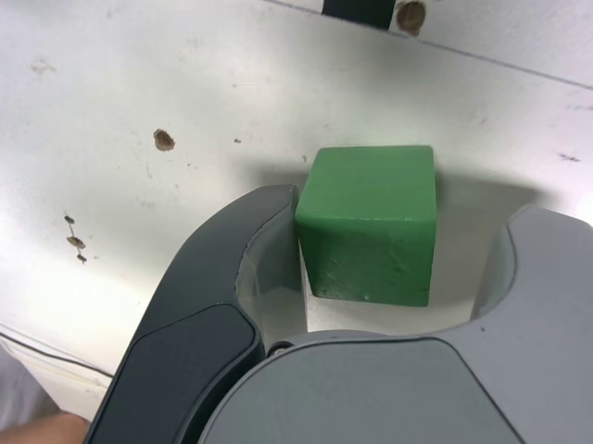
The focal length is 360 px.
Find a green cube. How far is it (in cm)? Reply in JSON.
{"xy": [365, 216], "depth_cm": 10.0}
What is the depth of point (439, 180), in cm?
13.2
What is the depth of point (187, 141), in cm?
14.9
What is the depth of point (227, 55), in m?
0.12
